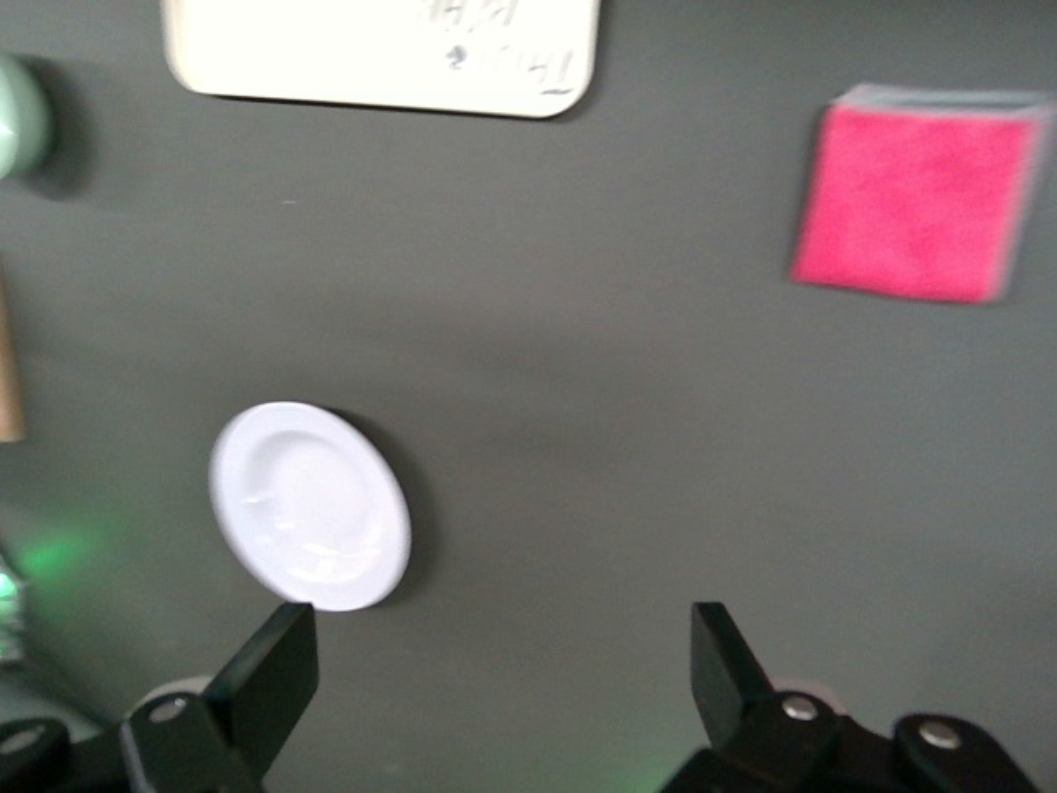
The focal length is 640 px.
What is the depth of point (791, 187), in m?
0.429
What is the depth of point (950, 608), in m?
0.470
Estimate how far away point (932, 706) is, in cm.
49.5
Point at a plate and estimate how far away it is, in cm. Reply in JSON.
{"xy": [309, 506], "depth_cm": 64.9}
